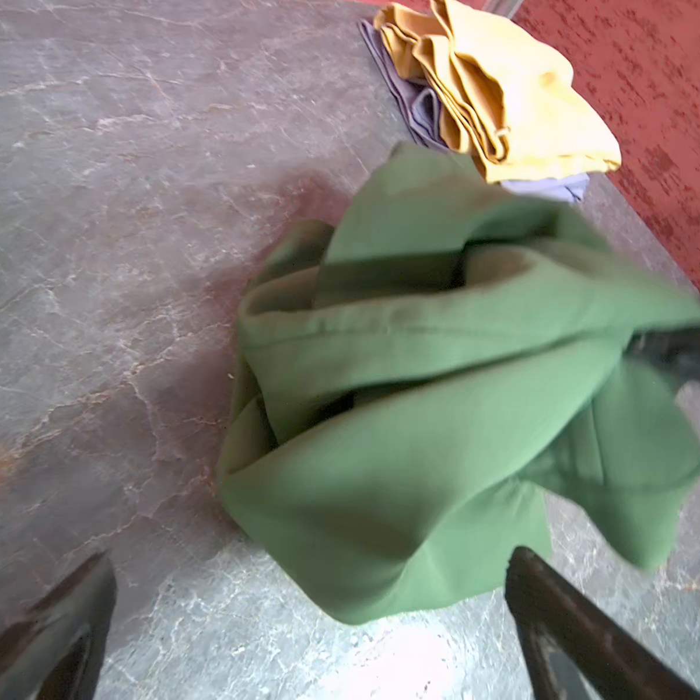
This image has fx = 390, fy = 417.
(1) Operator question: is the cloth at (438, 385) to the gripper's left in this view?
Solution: No.
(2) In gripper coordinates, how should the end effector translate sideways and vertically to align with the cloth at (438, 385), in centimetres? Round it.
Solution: Right: 4 centimetres, then up: 3 centimetres.
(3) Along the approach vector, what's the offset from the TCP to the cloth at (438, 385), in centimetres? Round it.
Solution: 3 centimetres.
